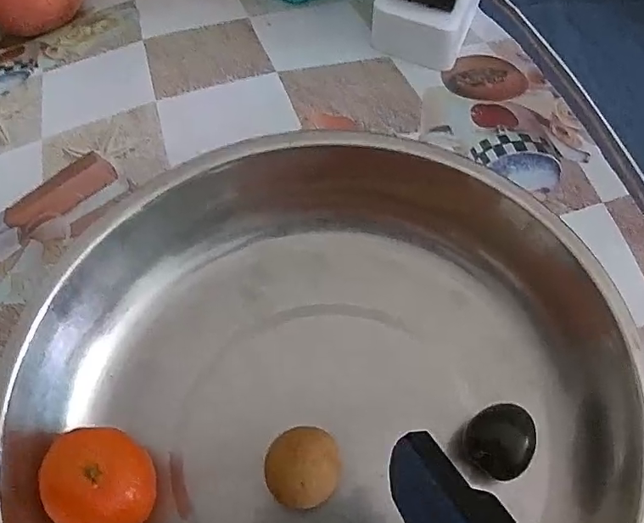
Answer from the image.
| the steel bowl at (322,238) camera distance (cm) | 21.7 |
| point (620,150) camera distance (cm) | 25.3 |
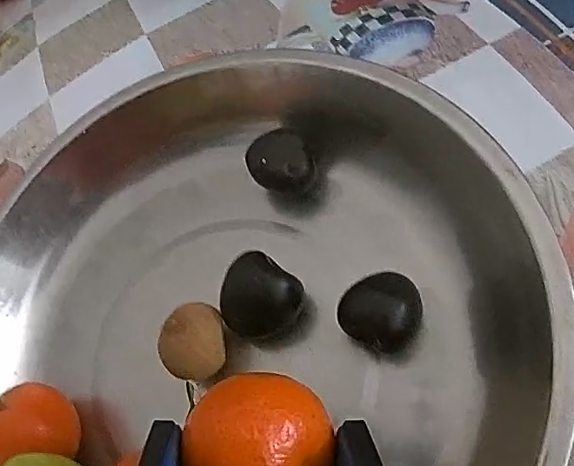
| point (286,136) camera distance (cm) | 20.2 |
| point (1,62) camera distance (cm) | 32.6 |
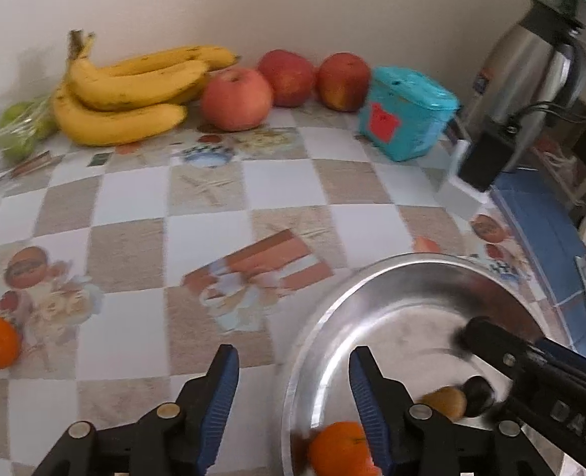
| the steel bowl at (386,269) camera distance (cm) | 19.2 |
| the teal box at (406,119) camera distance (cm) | 28.2 |
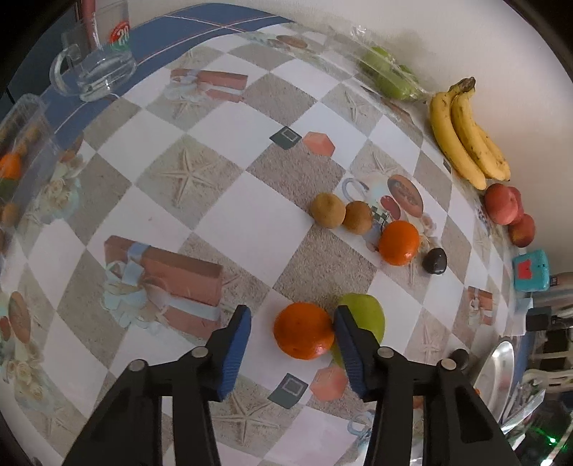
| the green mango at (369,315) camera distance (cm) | 12.6 |
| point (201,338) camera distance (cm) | 12.7 |
